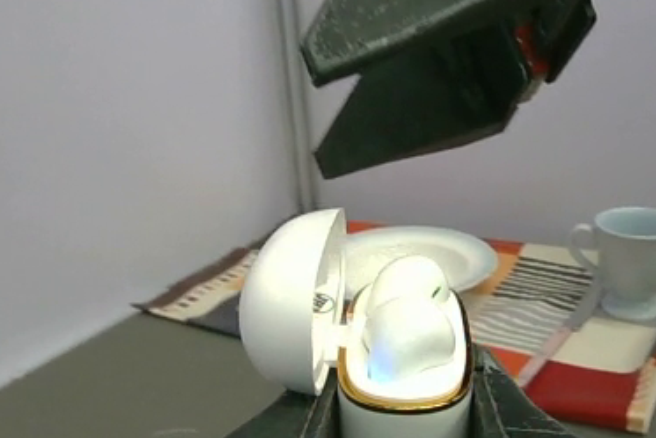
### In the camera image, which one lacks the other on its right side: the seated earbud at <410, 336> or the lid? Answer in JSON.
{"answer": "the seated earbud"}

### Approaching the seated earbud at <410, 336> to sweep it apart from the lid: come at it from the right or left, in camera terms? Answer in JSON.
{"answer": "left"}

